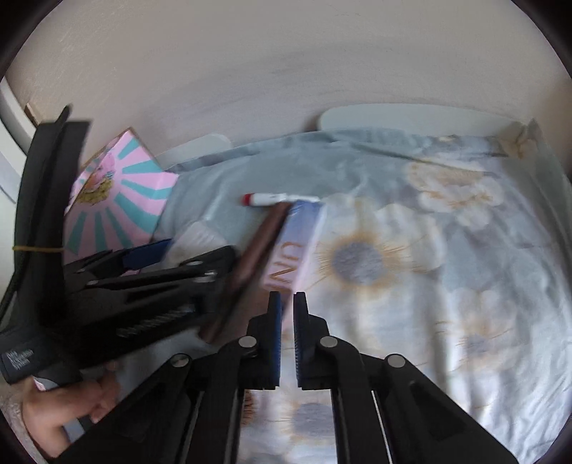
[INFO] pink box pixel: [293, 250]
